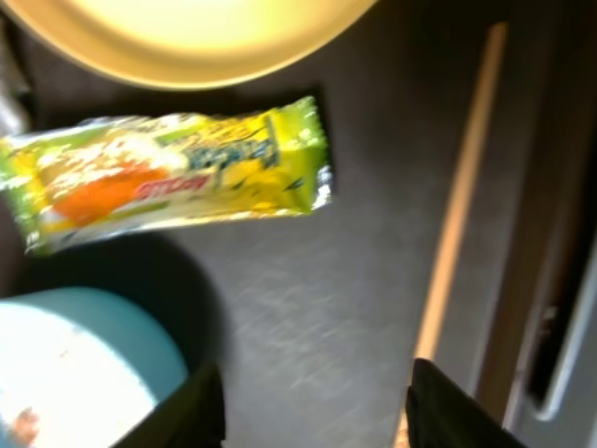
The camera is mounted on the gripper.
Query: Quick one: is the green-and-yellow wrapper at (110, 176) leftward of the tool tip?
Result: Yes.
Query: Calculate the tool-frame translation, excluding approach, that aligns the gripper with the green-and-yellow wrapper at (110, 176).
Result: 8.2 centimetres left, then 2.1 centimetres up.
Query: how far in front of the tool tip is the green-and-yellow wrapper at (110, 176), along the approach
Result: 10.1 centimetres.
